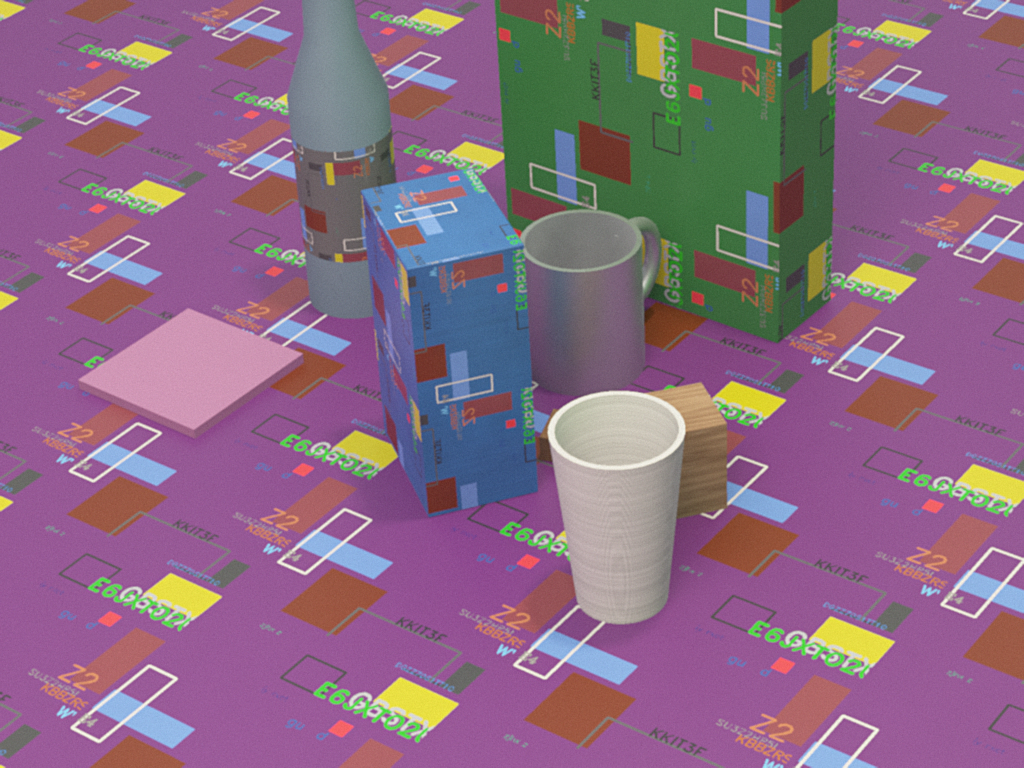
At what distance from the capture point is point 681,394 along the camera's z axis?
4.285 ft

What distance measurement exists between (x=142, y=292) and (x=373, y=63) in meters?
0.224

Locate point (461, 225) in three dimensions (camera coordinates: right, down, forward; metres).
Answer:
(-0.026, -0.082, 1.264)

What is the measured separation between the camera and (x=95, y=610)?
126.7cm

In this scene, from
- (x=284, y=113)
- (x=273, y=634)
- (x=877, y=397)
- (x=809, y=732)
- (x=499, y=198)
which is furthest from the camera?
(x=284, y=113)

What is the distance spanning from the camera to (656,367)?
142.9cm

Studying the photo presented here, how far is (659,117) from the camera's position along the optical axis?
1.416m

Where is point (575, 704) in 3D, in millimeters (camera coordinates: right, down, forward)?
(31, 155, 1187)

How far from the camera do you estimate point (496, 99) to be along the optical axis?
1.723 meters

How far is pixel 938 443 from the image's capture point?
1.351 meters

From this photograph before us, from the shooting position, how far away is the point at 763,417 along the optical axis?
138.1 centimetres

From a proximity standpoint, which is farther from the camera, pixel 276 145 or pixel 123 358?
pixel 276 145

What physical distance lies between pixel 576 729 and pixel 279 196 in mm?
567

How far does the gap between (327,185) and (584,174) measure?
0.515 ft

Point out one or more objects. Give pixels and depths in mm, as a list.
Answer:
- cup (619,500): 1183 mm
- mug (588,304): 1373 mm

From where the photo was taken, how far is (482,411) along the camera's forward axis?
1.292 metres

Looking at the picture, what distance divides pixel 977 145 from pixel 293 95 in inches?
19.04

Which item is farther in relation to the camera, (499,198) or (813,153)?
(499,198)
